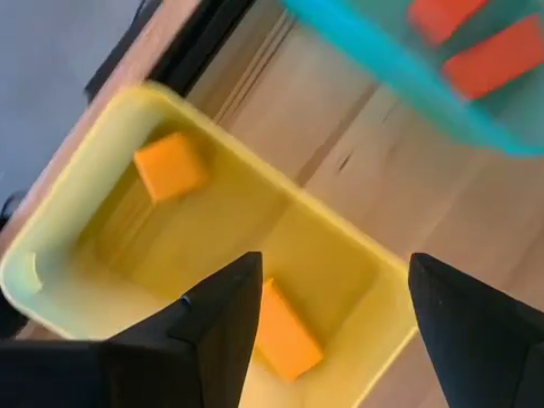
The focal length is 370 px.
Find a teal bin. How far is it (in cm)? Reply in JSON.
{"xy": [521, 122], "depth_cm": 23.2}
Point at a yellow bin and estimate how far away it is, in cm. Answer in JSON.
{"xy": [108, 254], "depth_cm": 23.9}
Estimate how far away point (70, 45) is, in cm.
101.1
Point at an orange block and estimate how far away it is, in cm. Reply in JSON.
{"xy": [511, 52], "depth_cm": 22.4}
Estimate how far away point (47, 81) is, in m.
1.015
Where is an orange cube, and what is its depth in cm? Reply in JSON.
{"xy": [168, 163], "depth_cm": 20.7}
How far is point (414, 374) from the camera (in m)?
0.255
